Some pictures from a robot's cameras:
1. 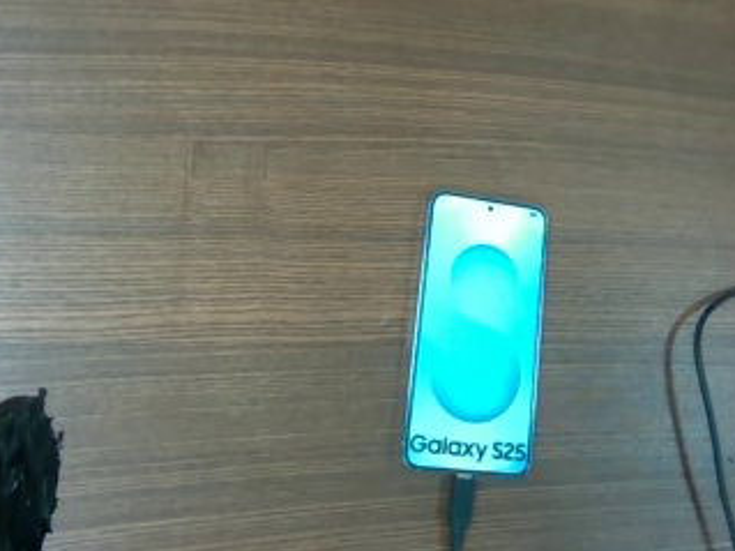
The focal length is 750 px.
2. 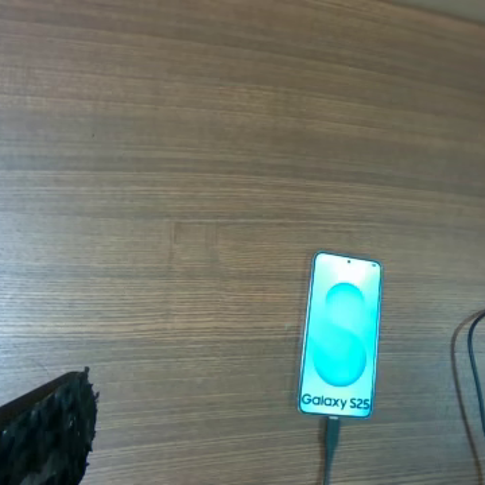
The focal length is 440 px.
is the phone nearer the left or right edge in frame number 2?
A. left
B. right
B. right
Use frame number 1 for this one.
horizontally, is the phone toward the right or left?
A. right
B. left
A. right
